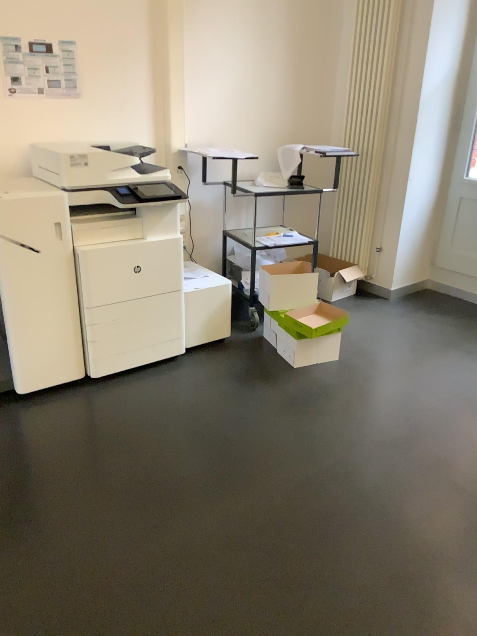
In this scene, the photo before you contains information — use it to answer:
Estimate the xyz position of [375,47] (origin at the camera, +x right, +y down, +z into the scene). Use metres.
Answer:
(0.96, -1.84, 3.67)

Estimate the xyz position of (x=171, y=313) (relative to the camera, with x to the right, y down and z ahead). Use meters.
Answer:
(-0.37, 0.01, 2.97)

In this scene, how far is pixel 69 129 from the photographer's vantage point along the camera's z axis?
307cm

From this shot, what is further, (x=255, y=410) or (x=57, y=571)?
(x=255, y=410)

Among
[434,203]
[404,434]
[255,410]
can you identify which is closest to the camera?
[404,434]

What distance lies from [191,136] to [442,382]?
2246 mm

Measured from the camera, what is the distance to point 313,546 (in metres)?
1.84

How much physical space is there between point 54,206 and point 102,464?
1.19 meters

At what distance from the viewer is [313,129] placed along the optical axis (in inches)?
166

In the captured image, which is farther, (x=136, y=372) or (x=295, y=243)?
(x=295, y=243)

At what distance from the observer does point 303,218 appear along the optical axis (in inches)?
180

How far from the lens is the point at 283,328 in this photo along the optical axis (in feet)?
10.2

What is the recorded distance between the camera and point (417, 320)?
378 cm

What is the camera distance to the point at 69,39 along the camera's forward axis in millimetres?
2918

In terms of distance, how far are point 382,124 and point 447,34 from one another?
0.72 m

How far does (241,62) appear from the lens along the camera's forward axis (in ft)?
11.9

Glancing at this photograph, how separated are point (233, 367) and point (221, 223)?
4.15 ft

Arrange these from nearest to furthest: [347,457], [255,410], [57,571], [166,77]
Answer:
1. [57,571]
2. [347,457]
3. [255,410]
4. [166,77]

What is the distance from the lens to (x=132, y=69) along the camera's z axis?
318 centimetres

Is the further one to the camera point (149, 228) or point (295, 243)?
point (295, 243)

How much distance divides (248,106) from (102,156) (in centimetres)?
144

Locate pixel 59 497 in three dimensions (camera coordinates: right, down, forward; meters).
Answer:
(-0.69, 0.72, 2.04)

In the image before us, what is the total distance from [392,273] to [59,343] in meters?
2.57
